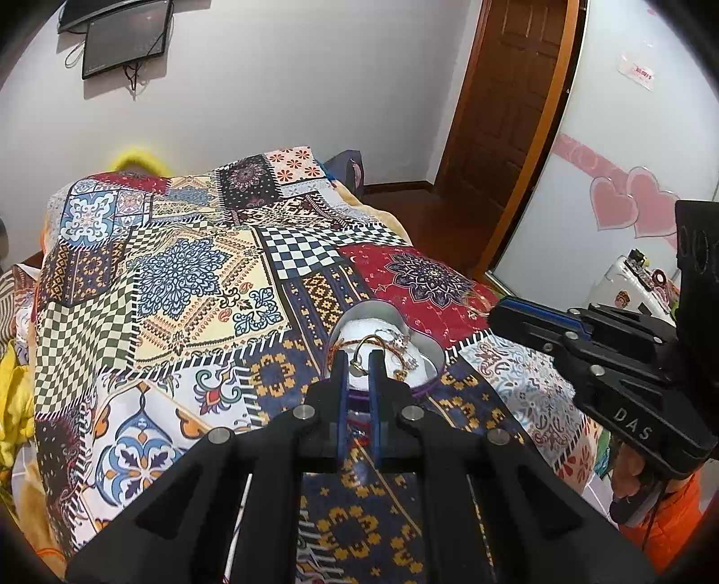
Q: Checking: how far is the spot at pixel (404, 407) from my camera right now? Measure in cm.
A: about 8.4 centimeters
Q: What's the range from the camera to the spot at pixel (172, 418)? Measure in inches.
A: about 6.6 inches
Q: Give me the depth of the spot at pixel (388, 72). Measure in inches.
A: about 50.0 inches
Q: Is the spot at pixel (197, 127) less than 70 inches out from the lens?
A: yes
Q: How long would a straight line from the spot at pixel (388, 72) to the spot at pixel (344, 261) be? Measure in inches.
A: about 62.4 inches
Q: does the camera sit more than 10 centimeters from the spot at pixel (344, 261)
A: yes
